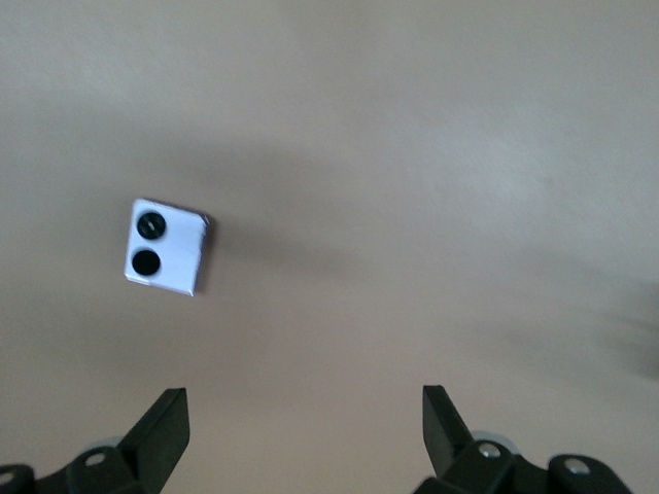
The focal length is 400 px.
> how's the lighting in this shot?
it's soft and a bit dim, with faint shadows and mild glare on the surface.
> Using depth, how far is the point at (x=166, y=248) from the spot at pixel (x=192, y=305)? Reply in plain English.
In the real scene, the point at (x=166, y=248) and the spot at pixel (x=192, y=305) are separated by 0.070 meters, point to point.
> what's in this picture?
a small pale rectangular object with two round black circles sits on a plain beige surface, with black gripper fingers at the bottom edge.
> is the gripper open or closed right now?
it's open
